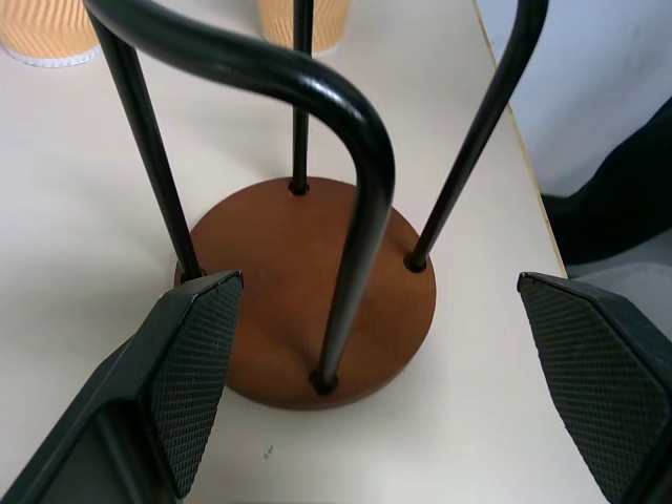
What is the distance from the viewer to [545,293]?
3.59 inches

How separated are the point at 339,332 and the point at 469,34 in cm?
28.5

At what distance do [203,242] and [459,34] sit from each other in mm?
247

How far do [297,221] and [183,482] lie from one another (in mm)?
130

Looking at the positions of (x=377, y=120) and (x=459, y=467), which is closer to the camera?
(x=377, y=120)

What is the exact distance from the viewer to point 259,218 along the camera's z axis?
0.608 ft

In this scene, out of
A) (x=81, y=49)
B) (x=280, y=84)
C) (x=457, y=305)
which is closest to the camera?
(x=280, y=84)

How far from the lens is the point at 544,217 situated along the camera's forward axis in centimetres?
21.1

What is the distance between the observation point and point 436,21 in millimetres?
306

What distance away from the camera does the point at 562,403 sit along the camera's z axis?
0.09 meters

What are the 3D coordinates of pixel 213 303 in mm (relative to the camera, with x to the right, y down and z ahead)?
(-25, 10, 84)

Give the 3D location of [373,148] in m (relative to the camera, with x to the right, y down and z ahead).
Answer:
(0.005, -0.016, 0.061)

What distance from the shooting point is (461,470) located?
0.467 ft

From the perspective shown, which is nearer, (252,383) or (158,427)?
(158,427)

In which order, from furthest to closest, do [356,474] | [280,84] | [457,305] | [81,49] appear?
[81,49] > [457,305] > [356,474] > [280,84]

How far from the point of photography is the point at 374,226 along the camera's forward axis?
7.2 cm

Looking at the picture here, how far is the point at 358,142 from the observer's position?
6.1cm

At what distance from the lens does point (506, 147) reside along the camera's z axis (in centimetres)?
23.7

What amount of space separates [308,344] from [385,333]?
0.099ft

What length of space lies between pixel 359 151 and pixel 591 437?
66 mm

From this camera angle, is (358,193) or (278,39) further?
(278,39)

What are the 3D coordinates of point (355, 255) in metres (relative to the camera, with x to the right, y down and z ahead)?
(0.004, 0.000, 0.078)
